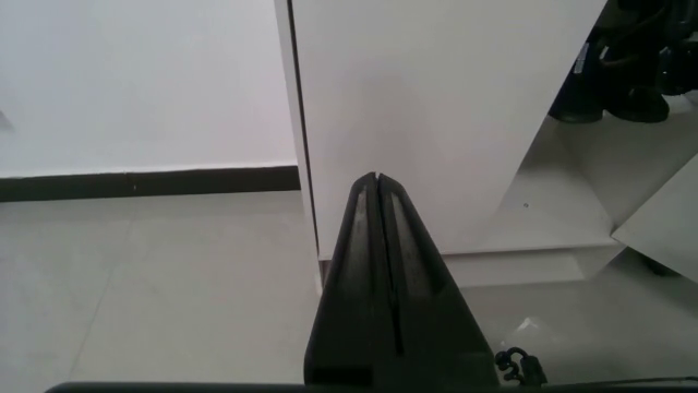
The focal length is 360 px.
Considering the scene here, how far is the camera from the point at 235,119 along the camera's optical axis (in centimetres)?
55.5

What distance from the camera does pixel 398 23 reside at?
0.756 feet

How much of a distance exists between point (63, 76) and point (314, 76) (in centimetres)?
44.9

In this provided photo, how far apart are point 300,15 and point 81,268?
58.6cm

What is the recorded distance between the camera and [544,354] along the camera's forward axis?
1.670ft

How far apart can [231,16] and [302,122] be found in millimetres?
258

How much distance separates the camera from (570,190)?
52.0 cm

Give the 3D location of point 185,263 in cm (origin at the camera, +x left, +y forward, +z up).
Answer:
(26.3, 58.0, -10.4)

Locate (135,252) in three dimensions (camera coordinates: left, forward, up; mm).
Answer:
(353, 591, -88)

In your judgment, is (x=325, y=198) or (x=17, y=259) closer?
(x=325, y=198)

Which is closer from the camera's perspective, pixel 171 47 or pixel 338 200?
pixel 338 200

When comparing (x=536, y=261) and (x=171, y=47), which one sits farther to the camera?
(x=536, y=261)

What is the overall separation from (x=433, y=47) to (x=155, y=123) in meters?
0.475

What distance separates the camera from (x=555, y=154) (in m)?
0.560

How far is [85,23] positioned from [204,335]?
0.444 metres

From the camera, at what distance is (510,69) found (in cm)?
26.0

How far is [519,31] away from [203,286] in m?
0.532

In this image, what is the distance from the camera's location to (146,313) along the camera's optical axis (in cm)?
53.2

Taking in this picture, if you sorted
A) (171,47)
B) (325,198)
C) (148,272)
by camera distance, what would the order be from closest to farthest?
(325,198), (171,47), (148,272)

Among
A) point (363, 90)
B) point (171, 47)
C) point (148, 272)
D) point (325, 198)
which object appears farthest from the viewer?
point (148, 272)

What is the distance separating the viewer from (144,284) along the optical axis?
0.560 meters

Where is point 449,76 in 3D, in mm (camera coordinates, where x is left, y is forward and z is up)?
(-78, 262, 92)

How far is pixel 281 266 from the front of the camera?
57.6 cm
